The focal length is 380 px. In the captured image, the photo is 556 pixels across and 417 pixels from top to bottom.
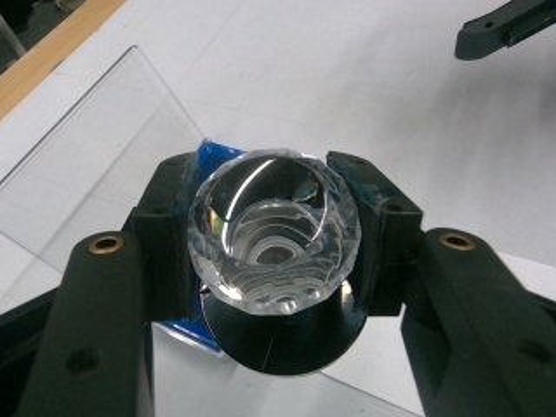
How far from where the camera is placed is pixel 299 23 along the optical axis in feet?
1.278

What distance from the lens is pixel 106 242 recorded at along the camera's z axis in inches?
3.00

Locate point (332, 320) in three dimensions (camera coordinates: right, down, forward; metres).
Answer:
(0.014, 0.030, 0.102)

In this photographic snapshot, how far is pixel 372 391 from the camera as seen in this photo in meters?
0.197

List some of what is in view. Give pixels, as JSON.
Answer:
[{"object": "stamp", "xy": [273, 235]}]

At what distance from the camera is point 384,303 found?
0.090 m

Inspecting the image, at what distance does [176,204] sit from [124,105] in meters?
0.176

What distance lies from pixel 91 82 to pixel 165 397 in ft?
1.018

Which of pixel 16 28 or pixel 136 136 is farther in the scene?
pixel 16 28

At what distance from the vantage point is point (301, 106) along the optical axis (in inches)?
12.59

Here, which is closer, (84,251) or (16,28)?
(84,251)

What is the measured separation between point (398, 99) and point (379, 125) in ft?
0.111

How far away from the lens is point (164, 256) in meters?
0.080

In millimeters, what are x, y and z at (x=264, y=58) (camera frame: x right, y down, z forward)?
(-13, -144, 361)

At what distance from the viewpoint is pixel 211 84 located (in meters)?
0.346

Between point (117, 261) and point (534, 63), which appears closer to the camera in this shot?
point (117, 261)

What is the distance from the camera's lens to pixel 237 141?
0.303 m

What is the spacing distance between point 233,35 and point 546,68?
0.277m
